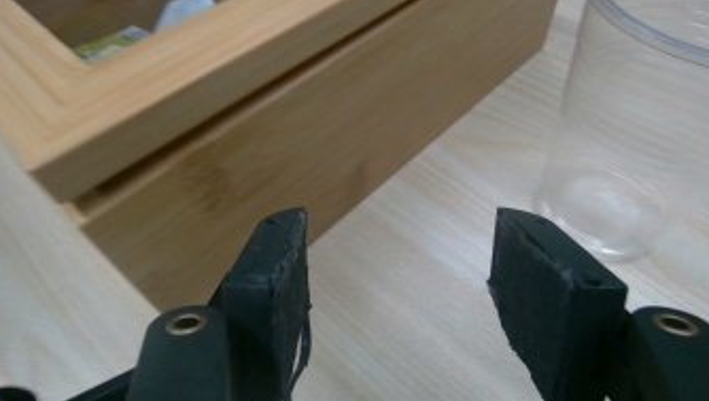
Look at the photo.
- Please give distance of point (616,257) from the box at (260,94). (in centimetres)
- 13.9 centimetres.
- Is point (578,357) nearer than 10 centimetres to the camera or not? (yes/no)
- Yes.
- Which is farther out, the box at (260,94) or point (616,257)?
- Point (616,257).
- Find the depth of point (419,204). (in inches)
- 7.6 inches.
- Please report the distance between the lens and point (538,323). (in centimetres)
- 7.7 centimetres.
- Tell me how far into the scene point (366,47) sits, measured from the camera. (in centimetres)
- 14.2 centimetres.
